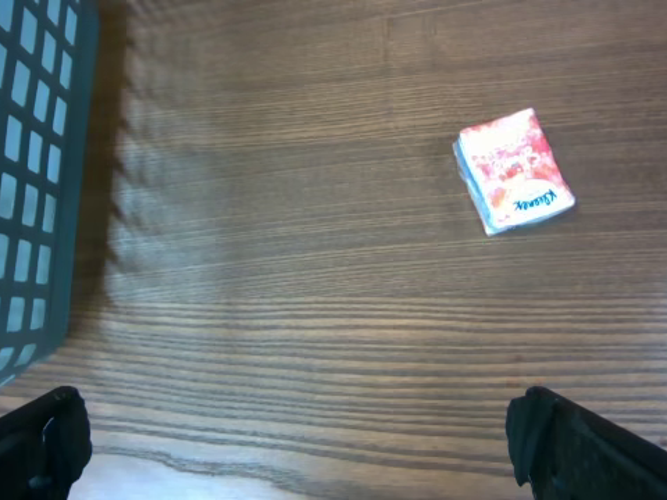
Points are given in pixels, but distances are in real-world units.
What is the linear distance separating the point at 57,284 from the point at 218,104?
0.186m

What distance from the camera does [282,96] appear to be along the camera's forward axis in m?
0.359

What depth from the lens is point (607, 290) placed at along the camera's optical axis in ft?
1.045

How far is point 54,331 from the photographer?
318mm

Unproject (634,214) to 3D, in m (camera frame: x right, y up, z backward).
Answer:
(0.209, 0.025, -0.325)

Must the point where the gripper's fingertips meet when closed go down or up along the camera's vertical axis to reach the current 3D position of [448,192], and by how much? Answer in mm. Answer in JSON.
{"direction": "up", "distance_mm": 76}

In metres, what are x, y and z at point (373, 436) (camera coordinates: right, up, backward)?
(0.027, -0.130, -0.315)

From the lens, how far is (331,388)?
0.322 meters

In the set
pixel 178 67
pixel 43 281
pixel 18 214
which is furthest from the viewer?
pixel 178 67

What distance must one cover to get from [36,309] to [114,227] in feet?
0.290

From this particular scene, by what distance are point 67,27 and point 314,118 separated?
0.195 meters

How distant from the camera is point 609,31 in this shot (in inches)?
13.66

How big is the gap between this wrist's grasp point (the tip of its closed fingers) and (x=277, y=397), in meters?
0.243

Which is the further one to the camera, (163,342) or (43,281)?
(163,342)

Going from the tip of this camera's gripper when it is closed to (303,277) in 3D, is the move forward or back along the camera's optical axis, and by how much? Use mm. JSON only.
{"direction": "forward", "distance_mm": 241}

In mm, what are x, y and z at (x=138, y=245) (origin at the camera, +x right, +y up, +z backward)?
(-155, 4, -349)

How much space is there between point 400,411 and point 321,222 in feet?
0.480

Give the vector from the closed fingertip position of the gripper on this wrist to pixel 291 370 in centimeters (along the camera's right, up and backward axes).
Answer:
(-2.4, -5.3, -23.1)

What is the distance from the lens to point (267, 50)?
1.203ft

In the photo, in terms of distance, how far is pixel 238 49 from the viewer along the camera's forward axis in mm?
369

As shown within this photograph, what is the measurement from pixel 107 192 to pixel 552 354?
1.169 ft

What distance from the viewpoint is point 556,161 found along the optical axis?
0.335m

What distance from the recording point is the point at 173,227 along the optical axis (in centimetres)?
34.9

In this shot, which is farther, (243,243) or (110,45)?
(110,45)

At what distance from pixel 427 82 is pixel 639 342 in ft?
0.774

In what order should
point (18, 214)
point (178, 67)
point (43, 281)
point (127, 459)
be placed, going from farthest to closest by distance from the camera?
point (178, 67), point (127, 459), point (43, 281), point (18, 214)
